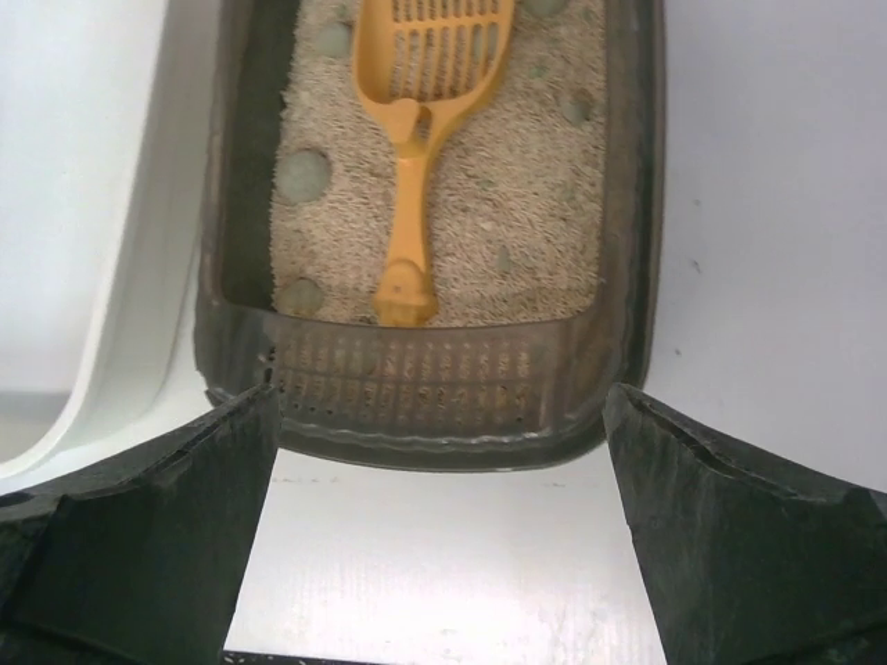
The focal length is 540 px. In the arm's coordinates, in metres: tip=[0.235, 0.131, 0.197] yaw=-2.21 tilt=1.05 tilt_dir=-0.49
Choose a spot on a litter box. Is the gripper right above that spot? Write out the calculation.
Litter box: at (488, 398)
Going straight down, the gripper lands at: (502, 398)
Error right in the image ≈ -0.007 m
Error up in the image ≈ 0.000 m
Image right, in the arm's axes = (cos(yaw), sin(yaw)) = (cos(-2.21), sin(-2.21)) = (-0.597, -0.803)
Image up, in the arm's axes = (-sin(yaw), cos(yaw)) = (0.803, -0.597)
Move = error right × image right + error up × image up = -0.007 × (-0.597, -0.803) + 0.000 × (0.803, -0.597) = (0.004, 0.006) m
New position = tip + move = (0.235, 0.131) + (0.004, 0.006) = (0.239, 0.137) m
Length of the move = √(0.004² + 0.006²) = 0.007 m
Lined up (within 0.02 m)? 0.007 < 0.02, so yes
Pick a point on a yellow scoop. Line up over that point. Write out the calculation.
Yellow scoop: at (430, 56)
Going straight down, the gripper lands at: (502, 398)
Error right in the image ≈ -0.054 m
Error up in the image ≈ 0.232 m
Image right, in the arm's axes = (cos(yaw), sin(yaw)) = (cos(-2.21), sin(-2.21)) = (-0.597, -0.803)
Image up, in the arm's axes = (-sin(yaw), cos(yaw)) = (0.803, -0.597)
Move = error right × image right + error up × image up = -0.054 × (-0.597, -0.803) + 0.232 × (0.803, -0.597) = (0.219, -0.095) m
New position = tip + move = (0.235, 0.131) + (0.219, -0.095) = (0.454, 0.036) m
Length of the move = √(0.219² + (-0.095)²) = 0.239 m
Already lined up (within 0.02 m)? 0.239 ≥ 0.02, so no
